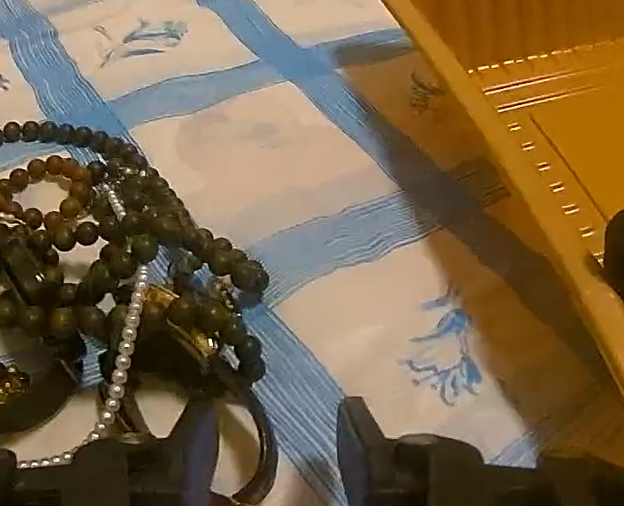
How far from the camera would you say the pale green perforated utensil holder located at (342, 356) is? The camera can't see the pale green perforated utensil holder from here.
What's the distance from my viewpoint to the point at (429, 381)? about 20.9 centimeters
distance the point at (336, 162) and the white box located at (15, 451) I can't find the white box in this picture.
